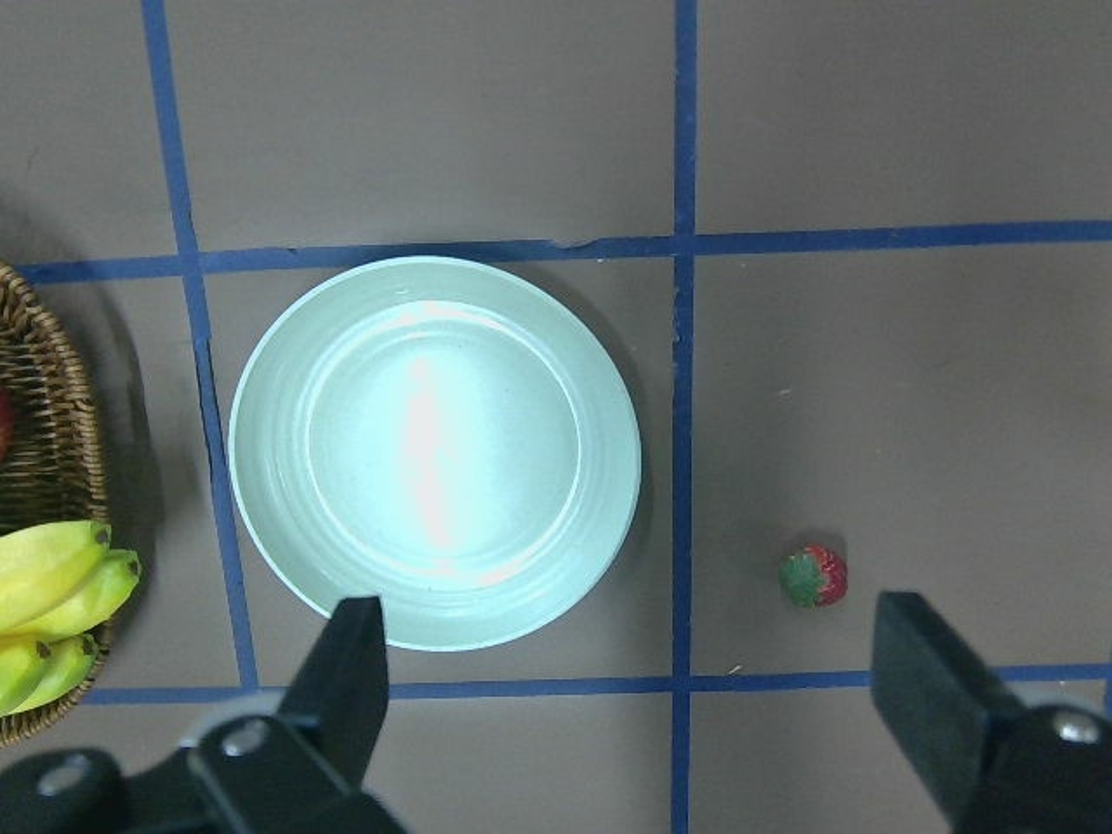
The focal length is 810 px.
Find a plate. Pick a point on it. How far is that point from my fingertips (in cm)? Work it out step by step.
Where the fingertips would meet: pixel (628, 611), depth ≈ 15.9 cm
Plate: pixel (435, 443), depth ≈ 40.9 cm
Forward = object depth − fingertip depth = 40.9 − 15.9 = 25.0 cm
Right of the fingertips ≈ -7.9 cm
Down from the fingertips ≈ -2.4 cm
Distance = √(forward² + right² + down²) = √(25.0² + (-7.9)² + (-2.4)²) = 26.3 cm
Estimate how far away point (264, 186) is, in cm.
38.6
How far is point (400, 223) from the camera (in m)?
0.389
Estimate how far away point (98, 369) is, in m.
0.409
